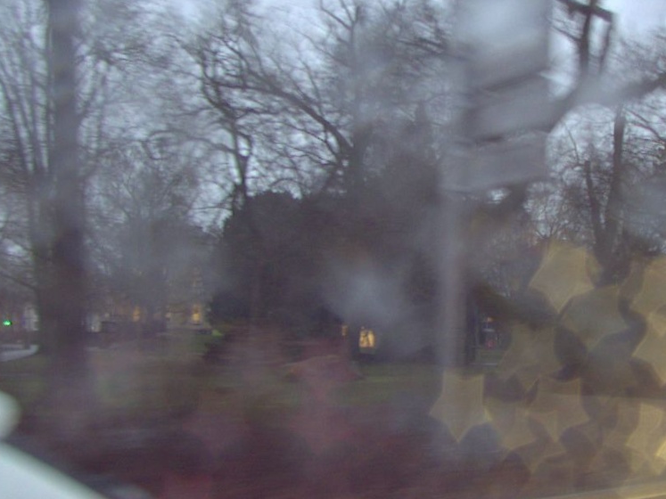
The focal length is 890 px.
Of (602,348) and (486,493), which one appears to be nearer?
(486,493)

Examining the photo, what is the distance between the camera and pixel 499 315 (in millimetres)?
17883

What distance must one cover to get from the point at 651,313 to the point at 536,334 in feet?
5.96

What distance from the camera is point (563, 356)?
13706 millimetres

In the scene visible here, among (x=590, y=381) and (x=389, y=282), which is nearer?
(x=590, y=381)

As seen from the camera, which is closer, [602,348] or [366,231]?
[602,348]

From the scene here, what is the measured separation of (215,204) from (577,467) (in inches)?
1181

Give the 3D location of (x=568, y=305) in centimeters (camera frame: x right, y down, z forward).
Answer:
(388, 87, 1423)

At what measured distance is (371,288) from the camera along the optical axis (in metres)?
41.7

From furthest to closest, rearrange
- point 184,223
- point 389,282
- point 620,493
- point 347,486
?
point 389,282 > point 184,223 > point 620,493 > point 347,486

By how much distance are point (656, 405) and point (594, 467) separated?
2.29 m

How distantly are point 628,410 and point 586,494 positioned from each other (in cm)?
342

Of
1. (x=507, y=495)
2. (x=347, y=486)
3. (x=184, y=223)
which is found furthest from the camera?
(x=184, y=223)

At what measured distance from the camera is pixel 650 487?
31.5 feet

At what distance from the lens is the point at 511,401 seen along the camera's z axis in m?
13.4

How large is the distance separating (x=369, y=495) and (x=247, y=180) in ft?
112

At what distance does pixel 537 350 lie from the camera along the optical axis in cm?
1379

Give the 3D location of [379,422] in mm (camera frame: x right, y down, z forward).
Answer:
(522, 1805, 9424)

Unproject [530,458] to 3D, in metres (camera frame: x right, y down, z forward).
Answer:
(2.10, 2.13, 9.08)

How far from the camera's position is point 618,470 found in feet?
34.5

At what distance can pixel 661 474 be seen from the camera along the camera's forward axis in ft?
34.1

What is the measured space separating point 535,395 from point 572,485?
10.9 ft

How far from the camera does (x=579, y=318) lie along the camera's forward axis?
46.5ft
